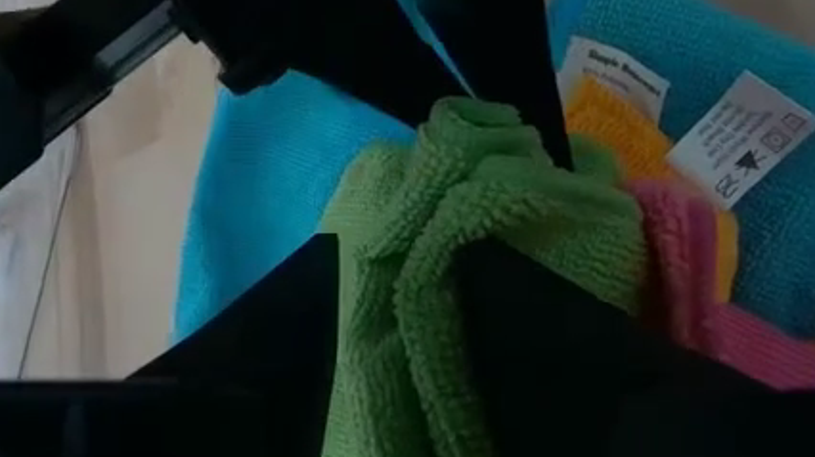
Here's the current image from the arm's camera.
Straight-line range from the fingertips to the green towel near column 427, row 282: 0.3 inches.
